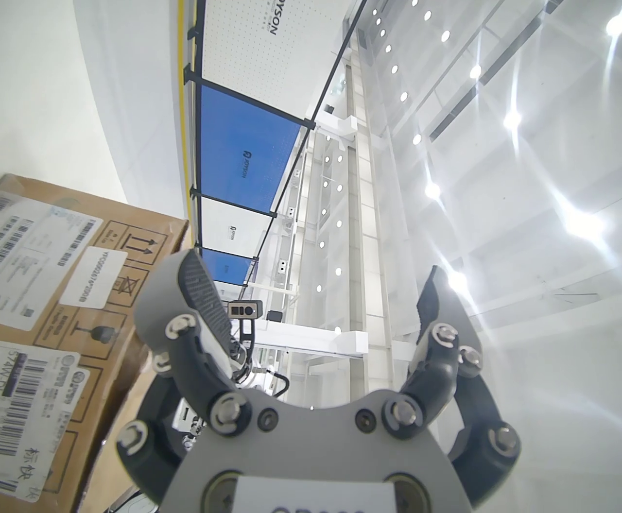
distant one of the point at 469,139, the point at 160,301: point at 469,139
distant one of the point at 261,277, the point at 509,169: point at 261,277
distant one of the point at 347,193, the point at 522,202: point at 347,193
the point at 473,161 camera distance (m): 3.76
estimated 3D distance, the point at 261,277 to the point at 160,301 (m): 6.40
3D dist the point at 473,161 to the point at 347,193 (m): 3.00
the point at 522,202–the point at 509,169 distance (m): 0.55
